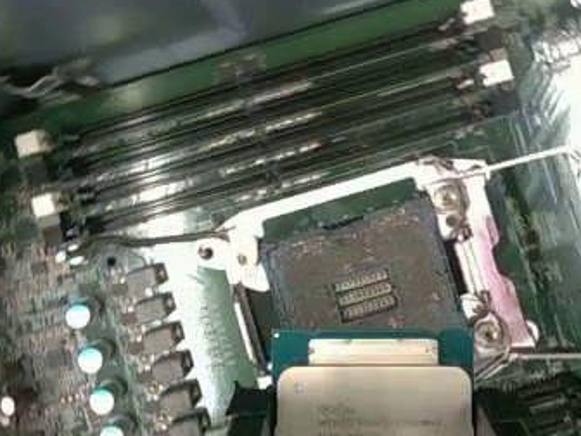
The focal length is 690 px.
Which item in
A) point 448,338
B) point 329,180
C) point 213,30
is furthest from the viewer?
point 329,180

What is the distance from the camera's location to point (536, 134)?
0.737 feet

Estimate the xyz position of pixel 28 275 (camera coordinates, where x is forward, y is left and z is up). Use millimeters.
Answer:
(241, 89, -19)

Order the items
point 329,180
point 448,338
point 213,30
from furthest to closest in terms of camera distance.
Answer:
point 329,180, point 213,30, point 448,338

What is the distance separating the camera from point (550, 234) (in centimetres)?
22.6

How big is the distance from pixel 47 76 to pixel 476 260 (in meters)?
0.147

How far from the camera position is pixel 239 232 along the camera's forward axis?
233mm

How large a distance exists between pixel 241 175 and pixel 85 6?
8.8cm

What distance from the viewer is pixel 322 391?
0.154 m

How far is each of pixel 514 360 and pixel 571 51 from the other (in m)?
0.106

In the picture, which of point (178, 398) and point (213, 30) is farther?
point (178, 398)

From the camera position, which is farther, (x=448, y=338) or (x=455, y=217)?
(x=455, y=217)

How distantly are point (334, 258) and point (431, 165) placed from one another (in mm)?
45

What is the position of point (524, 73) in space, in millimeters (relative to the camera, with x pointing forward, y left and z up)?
(224, -79, 49)

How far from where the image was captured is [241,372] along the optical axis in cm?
23.5

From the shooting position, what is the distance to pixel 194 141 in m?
0.232

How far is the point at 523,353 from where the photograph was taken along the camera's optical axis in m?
0.226

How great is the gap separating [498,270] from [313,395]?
95mm

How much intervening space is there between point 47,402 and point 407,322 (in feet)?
0.407

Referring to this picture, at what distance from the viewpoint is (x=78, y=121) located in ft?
0.776

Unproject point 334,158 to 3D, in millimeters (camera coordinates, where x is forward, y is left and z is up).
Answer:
(229, -15, 20)

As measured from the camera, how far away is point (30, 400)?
242 millimetres

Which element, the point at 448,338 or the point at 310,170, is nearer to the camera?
the point at 448,338
